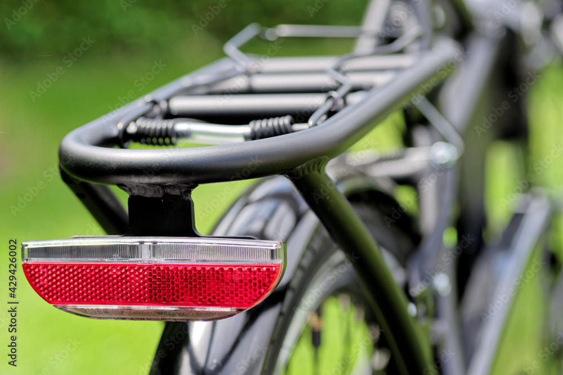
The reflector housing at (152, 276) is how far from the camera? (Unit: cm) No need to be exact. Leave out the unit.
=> 38
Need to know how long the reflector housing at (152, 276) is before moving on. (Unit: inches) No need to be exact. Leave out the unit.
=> 4
